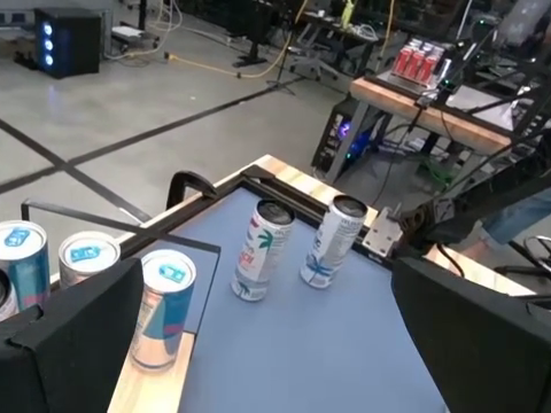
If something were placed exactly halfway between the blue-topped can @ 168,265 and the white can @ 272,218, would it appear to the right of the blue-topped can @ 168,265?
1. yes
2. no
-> 1
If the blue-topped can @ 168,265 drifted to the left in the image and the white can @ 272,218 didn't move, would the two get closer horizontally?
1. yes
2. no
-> 2
